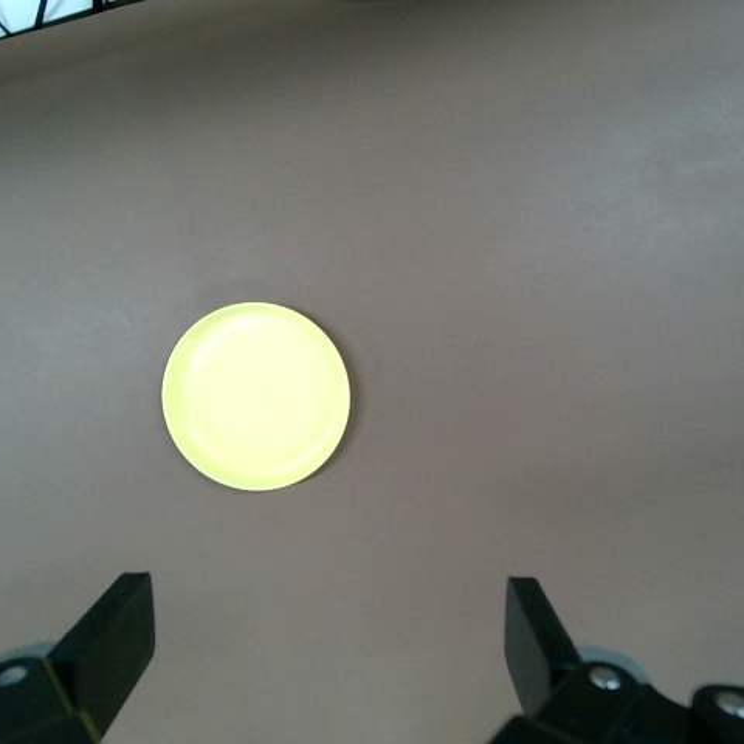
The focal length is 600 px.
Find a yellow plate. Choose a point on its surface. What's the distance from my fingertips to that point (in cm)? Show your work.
Where the fingertips would meet: at (336, 592), depth ≈ 16.4 cm
Yellow plate: at (256, 394), depth ≈ 59.4 cm
Ahead = object depth − fingertip depth = 59.4 − 16.4 = 43.0 cm
Right of the fingertips ≈ -10.7 cm
Down from the fingertips ≈ -4.0 cm
Straight-line distance = √(ahead² + right² + down²) = √(43.0² + (-10.7)² + (-4.0)²) = 44.5 cm
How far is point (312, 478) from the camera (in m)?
0.60
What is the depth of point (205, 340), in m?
0.59
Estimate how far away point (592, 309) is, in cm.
57.8
